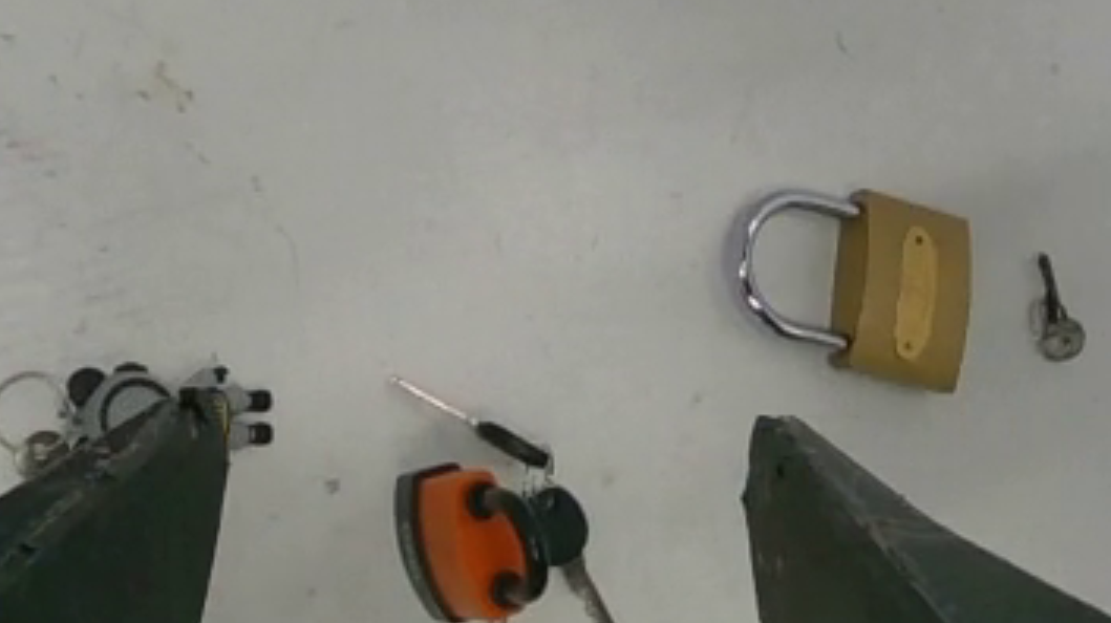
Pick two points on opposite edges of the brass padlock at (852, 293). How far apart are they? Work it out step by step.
Actual size ≈ 6.4 cm
Endpoints: (835, 364), (878, 193)
Apparent size = √((878 - 835)² + (364 - 193)²) = 176 px
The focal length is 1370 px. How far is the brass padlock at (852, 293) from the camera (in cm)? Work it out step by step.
Depth = focal length × actual size / apparent size = 1370 × 6.4 / 176 = 49.8 cm
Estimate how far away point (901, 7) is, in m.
0.533
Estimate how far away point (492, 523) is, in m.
0.384
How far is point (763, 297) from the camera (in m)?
0.486
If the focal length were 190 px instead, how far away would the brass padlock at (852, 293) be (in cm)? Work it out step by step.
Depth = focal length × actual size / apparent size = 190 × 6.4 / 176 = 6.9 cm
